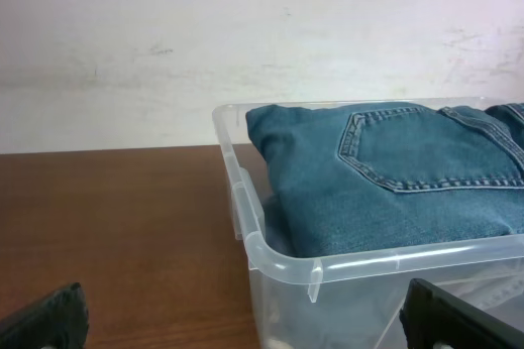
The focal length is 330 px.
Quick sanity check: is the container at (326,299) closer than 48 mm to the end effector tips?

no

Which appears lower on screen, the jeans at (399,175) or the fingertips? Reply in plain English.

The fingertips are lower in the image.

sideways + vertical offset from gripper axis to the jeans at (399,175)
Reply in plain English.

Move the gripper 133 mm right and 48 mm down.

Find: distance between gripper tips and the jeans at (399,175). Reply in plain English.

I estimate 238 mm.

